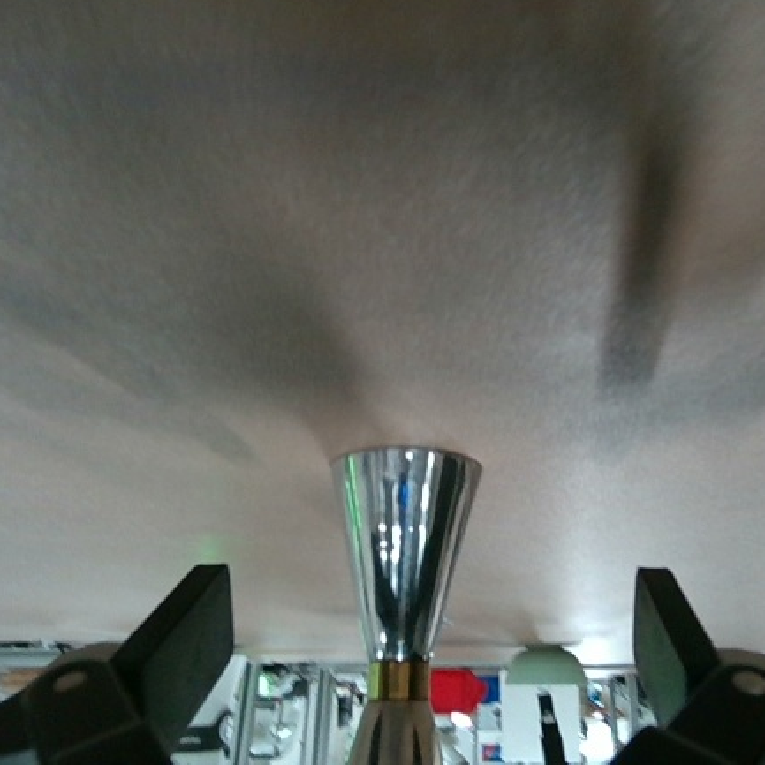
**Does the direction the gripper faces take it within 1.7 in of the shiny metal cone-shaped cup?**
Yep.

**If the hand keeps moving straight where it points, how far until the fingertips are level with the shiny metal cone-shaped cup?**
About 0.3 in.

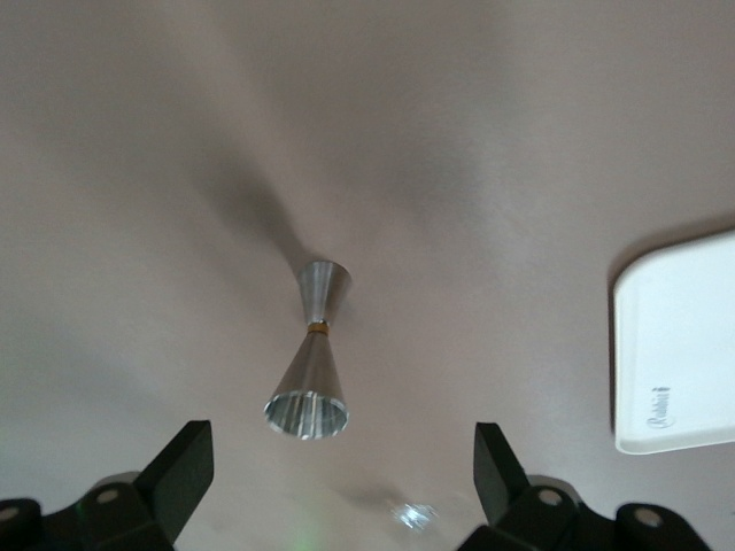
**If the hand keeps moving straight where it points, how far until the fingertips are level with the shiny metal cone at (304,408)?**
About 3.8 in.

